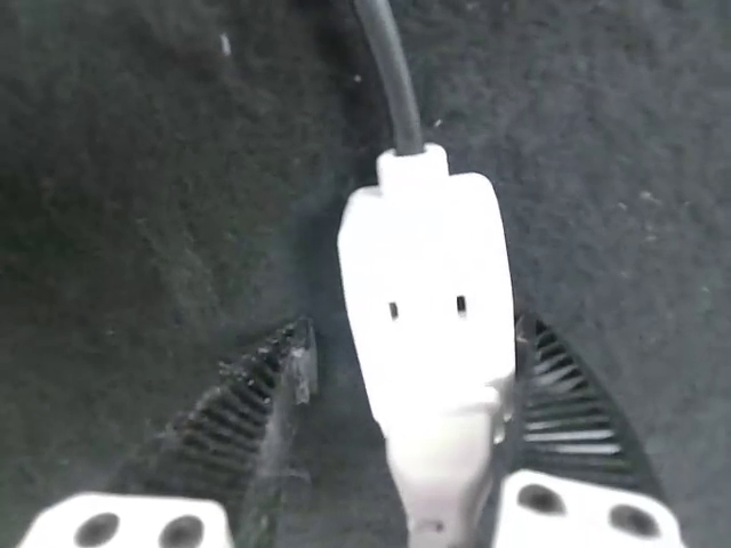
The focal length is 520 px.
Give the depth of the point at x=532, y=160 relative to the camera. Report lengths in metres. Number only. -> 0.100
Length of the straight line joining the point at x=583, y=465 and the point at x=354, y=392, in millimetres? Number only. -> 56
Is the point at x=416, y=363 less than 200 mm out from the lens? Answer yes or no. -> yes
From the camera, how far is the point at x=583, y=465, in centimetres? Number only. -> 8.2
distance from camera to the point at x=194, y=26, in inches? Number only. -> 3.5
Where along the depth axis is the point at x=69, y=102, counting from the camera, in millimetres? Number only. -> 93
